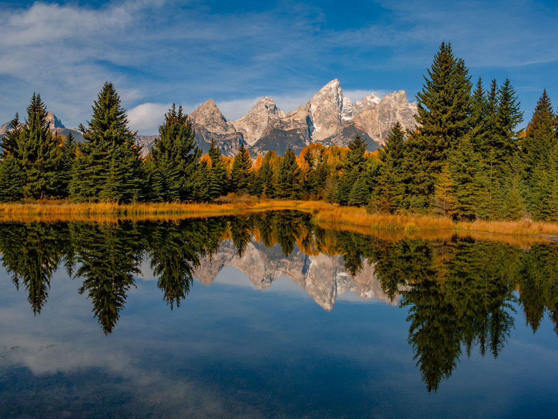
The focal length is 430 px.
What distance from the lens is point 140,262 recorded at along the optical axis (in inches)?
639

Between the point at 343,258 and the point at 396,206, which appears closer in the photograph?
the point at 343,258

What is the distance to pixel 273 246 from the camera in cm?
2357

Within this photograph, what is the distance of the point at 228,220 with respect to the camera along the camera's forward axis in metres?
43.2

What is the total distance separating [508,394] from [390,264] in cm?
1031

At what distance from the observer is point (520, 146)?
161 ft

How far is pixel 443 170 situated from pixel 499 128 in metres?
16.2

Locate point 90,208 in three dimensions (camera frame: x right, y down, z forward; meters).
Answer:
(-17.44, -0.06, 42.73)

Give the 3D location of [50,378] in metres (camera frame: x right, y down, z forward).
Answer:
(-3.11, 2.33, 6.36)

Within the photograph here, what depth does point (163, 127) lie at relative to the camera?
60.5 m

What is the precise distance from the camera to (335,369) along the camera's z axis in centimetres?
651

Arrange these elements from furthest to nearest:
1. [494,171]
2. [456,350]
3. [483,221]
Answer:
1. [494,171]
2. [483,221]
3. [456,350]

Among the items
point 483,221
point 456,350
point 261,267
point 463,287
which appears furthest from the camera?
point 483,221

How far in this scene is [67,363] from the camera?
6911 millimetres

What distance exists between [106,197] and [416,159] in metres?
30.4

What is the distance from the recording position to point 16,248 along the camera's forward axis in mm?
19153

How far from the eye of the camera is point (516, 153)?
4639cm

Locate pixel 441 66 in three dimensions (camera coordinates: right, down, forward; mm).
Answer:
(13875, -12131, 35422)

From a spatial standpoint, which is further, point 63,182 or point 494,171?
point 63,182

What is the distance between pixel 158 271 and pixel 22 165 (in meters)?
38.3

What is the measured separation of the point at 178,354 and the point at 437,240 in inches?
786

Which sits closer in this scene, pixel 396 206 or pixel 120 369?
pixel 120 369

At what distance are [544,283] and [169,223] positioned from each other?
2904 cm
